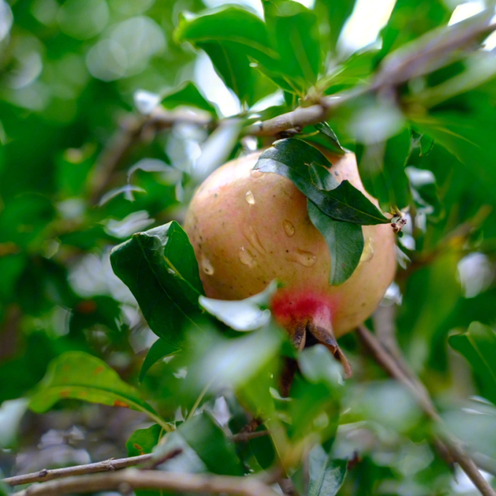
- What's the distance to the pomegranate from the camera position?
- It's about 0.288 m away.
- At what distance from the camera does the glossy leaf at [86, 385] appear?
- Looks like 0.289 m.
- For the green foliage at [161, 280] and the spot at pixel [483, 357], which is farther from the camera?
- Farther: the spot at pixel [483, 357]
